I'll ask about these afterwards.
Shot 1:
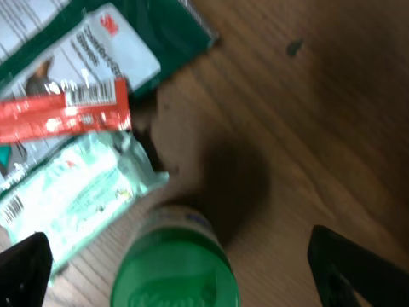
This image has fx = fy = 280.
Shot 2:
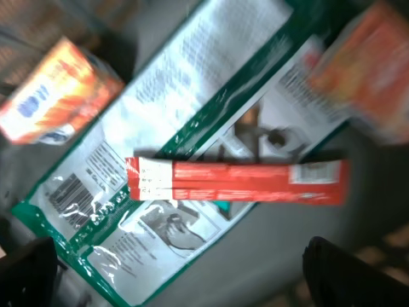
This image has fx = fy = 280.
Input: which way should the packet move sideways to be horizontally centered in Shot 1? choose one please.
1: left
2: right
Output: 2
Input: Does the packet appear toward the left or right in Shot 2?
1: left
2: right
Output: 1
